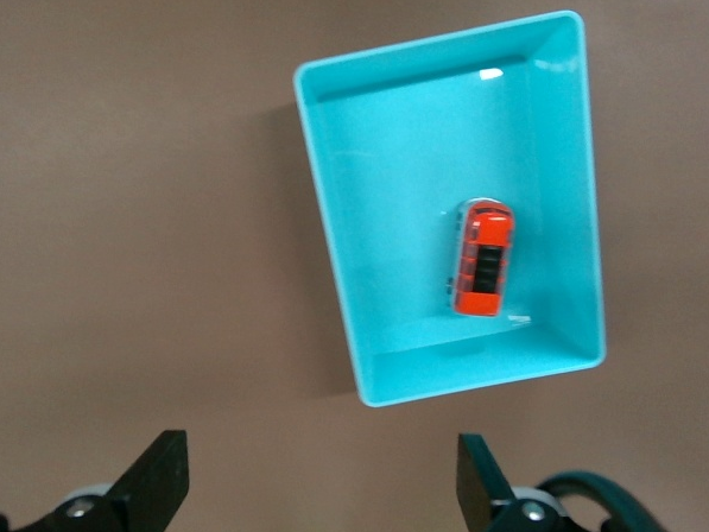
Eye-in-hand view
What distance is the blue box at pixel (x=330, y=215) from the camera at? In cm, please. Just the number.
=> 43.6
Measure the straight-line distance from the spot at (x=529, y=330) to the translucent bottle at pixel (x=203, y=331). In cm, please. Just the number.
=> Not in view.
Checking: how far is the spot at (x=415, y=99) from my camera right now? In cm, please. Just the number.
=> 48.1
